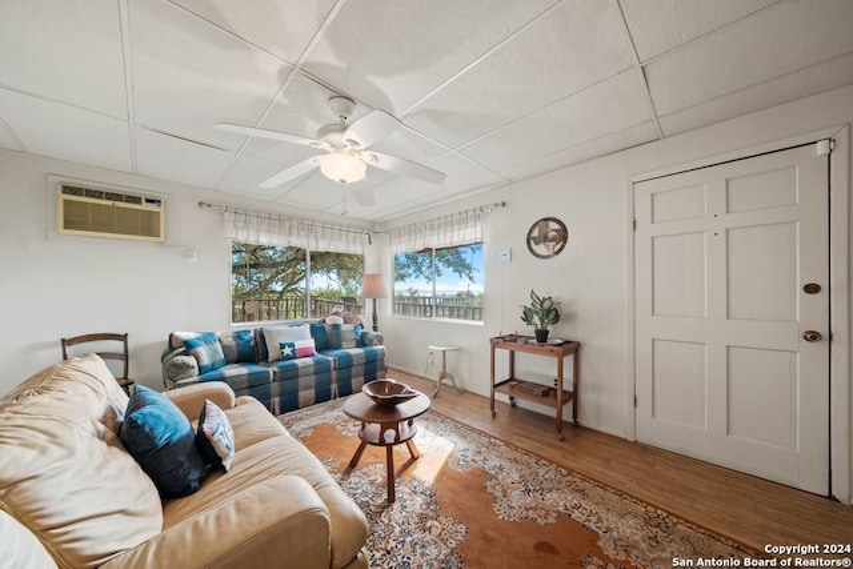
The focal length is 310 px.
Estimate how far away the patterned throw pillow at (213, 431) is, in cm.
141.5
